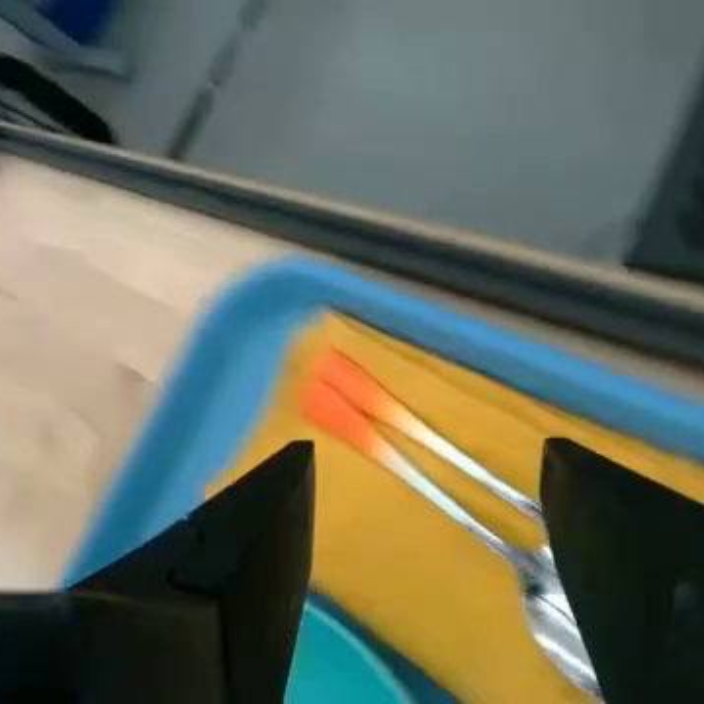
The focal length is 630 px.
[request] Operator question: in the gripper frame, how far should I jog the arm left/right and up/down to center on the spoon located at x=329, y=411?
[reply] Go 2.8 cm left and 7.4 cm down.
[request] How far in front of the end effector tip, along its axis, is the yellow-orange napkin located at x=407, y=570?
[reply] About 11.6 cm.
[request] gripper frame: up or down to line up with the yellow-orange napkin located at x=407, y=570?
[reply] Go down.
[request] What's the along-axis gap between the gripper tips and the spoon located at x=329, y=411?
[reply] 17.7 cm ahead.
